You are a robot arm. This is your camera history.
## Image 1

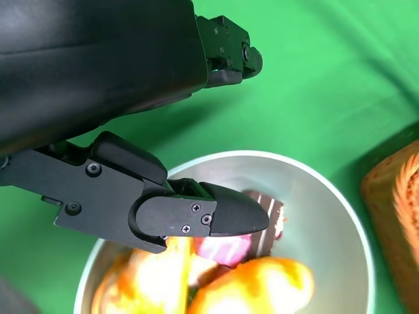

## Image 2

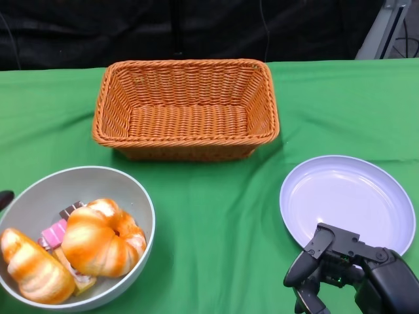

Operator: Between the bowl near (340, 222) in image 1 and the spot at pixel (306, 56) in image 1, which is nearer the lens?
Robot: the bowl near (340, 222) in image 1
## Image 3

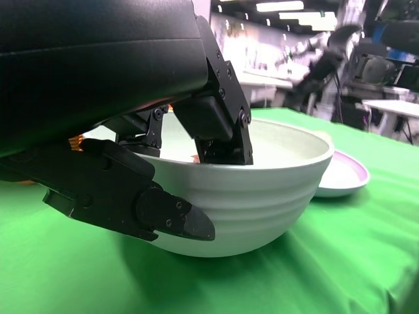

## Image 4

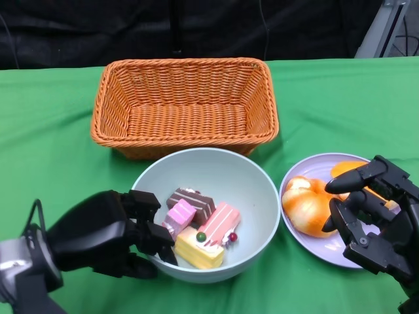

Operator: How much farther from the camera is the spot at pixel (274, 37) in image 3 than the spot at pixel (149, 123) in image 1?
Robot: 433.3cm
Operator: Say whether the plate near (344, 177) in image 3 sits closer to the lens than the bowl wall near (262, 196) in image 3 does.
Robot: nope
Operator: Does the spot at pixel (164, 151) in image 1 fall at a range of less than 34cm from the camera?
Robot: yep
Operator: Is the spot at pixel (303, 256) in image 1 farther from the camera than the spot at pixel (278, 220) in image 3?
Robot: yep
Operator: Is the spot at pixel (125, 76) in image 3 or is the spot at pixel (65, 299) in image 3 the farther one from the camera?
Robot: the spot at pixel (65, 299) in image 3
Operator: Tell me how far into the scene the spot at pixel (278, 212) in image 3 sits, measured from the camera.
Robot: 15.4cm
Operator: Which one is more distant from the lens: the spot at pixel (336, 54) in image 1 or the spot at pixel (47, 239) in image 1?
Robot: the spot at pixel (336, 54) in image 1
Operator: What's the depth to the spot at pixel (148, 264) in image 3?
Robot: 20.6cm
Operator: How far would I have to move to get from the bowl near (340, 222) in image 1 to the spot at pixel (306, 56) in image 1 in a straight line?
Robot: 16.7cm
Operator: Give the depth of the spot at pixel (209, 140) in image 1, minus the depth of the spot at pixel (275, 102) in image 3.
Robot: -180.3cm
